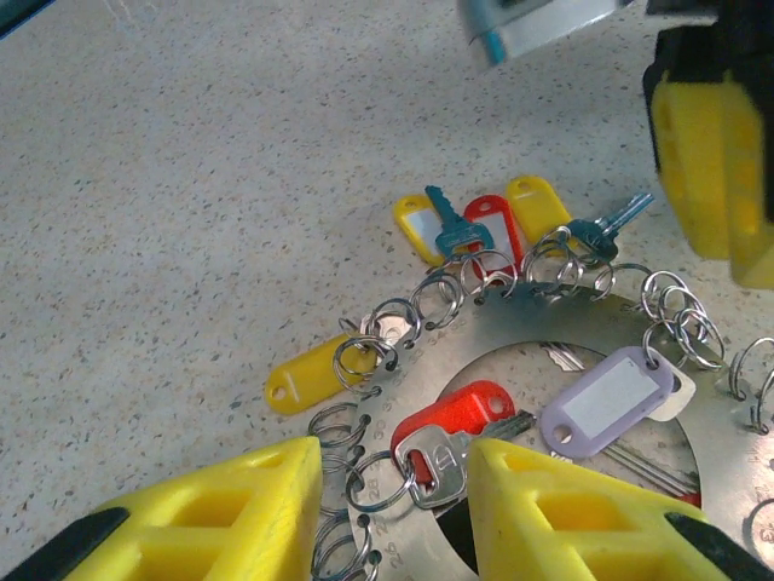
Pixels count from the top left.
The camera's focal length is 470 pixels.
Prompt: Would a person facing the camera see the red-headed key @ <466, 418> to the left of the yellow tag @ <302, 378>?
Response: yes

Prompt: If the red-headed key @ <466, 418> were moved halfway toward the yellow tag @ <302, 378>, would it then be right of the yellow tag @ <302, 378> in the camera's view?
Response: yes

